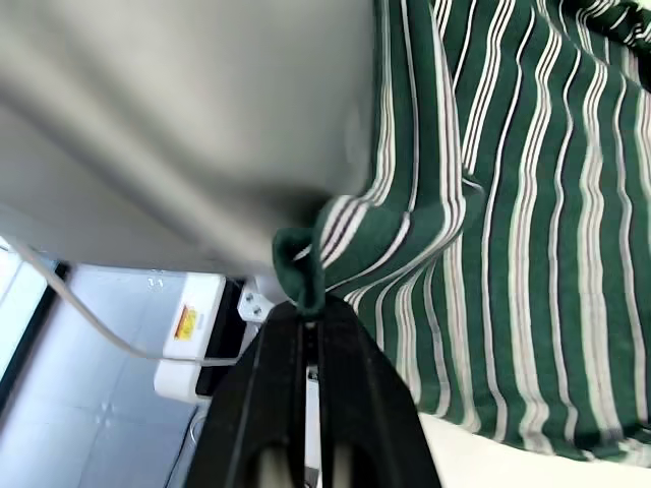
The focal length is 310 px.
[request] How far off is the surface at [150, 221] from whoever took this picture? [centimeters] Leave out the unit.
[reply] 10.3
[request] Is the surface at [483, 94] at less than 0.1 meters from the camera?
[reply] no
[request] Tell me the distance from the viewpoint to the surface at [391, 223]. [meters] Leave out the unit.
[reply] 0.093
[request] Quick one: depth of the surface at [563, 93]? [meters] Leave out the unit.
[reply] 0.168
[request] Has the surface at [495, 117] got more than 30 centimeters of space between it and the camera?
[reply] no
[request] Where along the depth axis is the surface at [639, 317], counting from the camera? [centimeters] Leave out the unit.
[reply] 15.8
